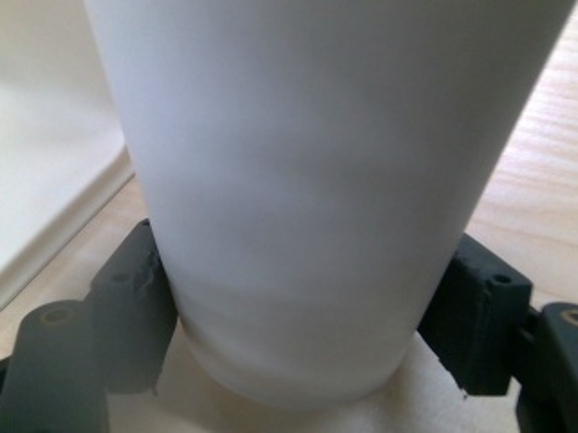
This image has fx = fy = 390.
**The white paper cup at x=298, y=181 — depth? Measure in cm.**
4.4

**Distance of pixel x=40, y=361 from the lens? Measure in cm.**
5.1

**Is pixel x=289, y=193 more than 10 centimetres from where the picture was taken?**
Nope.

**What is the distance between the camera and pixel x=479, y=264? Measure in cm.**
7.5

